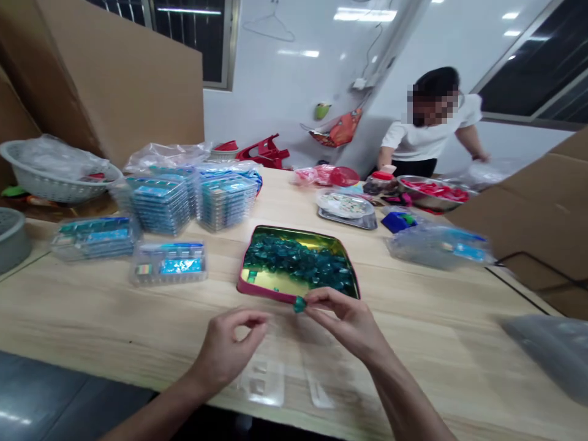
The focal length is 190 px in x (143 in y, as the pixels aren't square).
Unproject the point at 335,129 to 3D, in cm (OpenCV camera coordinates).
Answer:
(30.2, -95.6, 167.2)

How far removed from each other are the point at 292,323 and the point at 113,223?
468mm

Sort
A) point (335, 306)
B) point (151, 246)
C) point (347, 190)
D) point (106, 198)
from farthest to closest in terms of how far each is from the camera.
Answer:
point (347, 190) → point (106, 198) → point (151, 246) → point (335, 306)

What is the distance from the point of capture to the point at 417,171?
187.4cm

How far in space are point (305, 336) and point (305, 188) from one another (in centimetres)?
79.9

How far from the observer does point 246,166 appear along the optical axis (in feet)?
2.542

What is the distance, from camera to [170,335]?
0.278 meters

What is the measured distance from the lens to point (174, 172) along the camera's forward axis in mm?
476

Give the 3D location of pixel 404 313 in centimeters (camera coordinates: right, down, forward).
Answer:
(22.5, 26.4, 49.4)

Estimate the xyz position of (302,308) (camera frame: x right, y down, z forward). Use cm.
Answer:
(0.9, 17.6, 30.6)

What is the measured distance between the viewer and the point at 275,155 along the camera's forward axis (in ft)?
5.470

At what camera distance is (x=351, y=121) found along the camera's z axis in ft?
5.406

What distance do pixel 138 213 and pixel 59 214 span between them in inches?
8.92

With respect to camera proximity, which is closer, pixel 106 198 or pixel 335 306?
pixel 335 306

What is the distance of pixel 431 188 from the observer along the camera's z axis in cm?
124.6

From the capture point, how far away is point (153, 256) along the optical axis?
0.343 m

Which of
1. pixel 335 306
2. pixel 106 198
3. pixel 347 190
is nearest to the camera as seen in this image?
pixel 335 306

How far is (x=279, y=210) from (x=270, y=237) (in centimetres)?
23.2

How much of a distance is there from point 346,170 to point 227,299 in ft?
3.213

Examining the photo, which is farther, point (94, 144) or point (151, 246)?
point (94, 144)

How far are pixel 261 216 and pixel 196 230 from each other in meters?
0.230

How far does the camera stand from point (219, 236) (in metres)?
0.525
